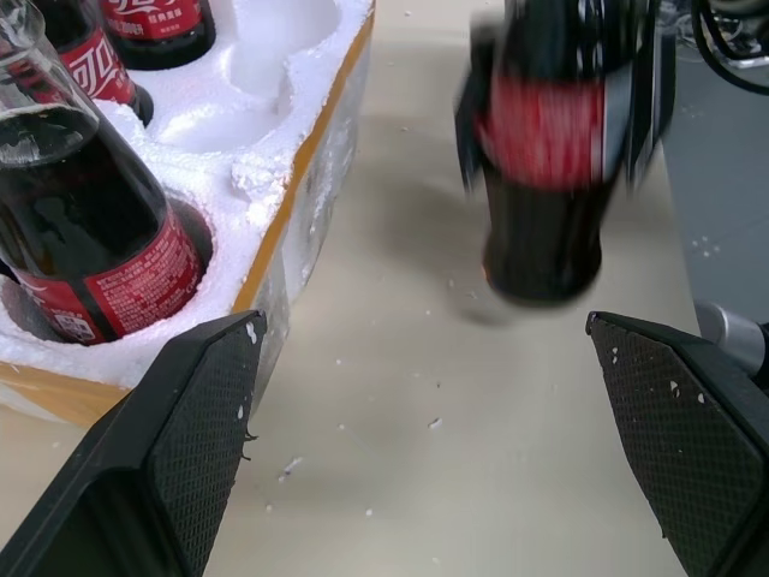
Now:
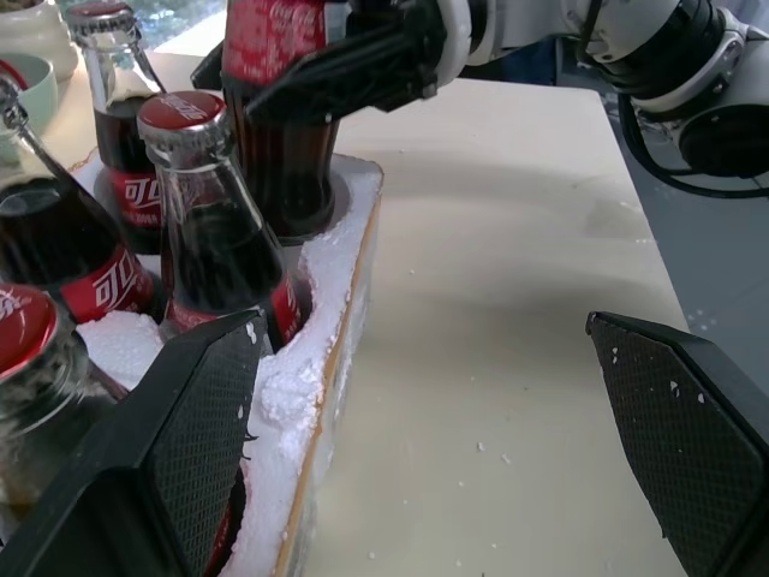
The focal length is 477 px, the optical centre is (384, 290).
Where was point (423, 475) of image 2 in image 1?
[394, 303]
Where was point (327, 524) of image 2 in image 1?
[299, 336]
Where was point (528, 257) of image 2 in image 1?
hidden
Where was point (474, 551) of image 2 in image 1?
[434, 368]
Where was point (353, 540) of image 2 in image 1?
[323, 351]
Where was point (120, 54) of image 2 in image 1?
out of view
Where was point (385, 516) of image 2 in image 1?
[354, 334]
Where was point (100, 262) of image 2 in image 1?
[76, 42]
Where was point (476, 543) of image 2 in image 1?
[437, 363]
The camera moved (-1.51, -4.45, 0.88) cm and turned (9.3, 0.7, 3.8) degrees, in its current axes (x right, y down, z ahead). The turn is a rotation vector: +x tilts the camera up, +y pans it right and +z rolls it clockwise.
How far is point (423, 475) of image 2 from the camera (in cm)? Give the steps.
Same point in image 1: (394, 303)
Lens distortion: small
With the camera's turn undone = (394, 303) rotated by (-9.3, -0.7, -3.8) degrees = (392, 381)
Shift in y = 381 - 475 = -94 px
Pixels from centre = 381 - 290 = 91 px
Depth = (focal length · move down - pixels from centre · move ahead) / shift = (477 · (-4.45) - 91 · 0.88) / (-94) = (-2122.65 - 80.08) / (-94) = -2202.73 / (-94) = 23.4 cm
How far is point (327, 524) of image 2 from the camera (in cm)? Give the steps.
Same point in image 1: (299, 336)
Lens distortion: small
With the camera's turn undone = (299, 336) rotated by (-9.3, -0.7, -3.8) degrees = (296, 422)
Shift in y = 422 - 524 = -102 px
Pixels from centre = 422 - 290 = 132 px
Depth = (focal length · move down - pixels from centre · move ahead) / shift = (477 · (-4.45) - 132 · 0.88) / (-102) = (-2122.65 - 116.16) / (-102) = -2238.81 / (-102) = 21.9 cm
